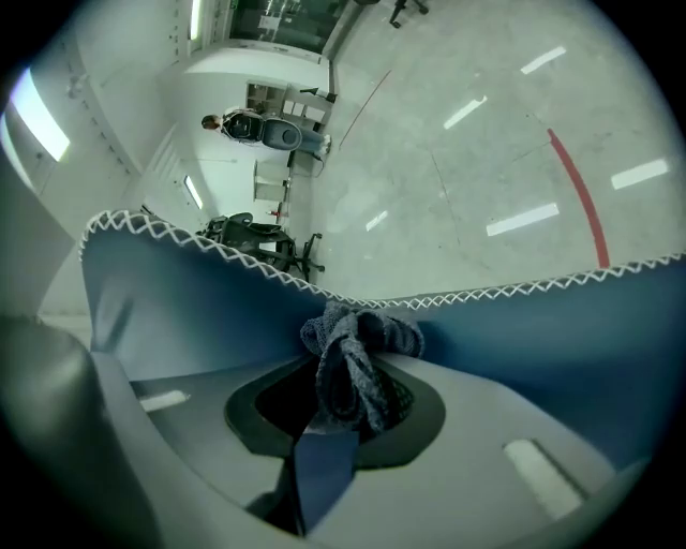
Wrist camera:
I'd like the distance from the camera to pixel <377, 134>. Answer in millimeters. Tell me briefly. -> Estimated at 842 millimeters.
I'd like the distance from the camera to pixel <415, 190>. Answer in millimeters. Tell me briefly. -> Estimated at 614 millimeters.
I'd like the distance from the camera to pixel <298, 201>. Answer in millimeters. Tell me briefly. -> Estimated at 2245 millimeters.
I'd like the distance from the camera to pixel <459, 220>. Answer in millimeters. Tell me briefly. -> Estimated at 449 millimeters.
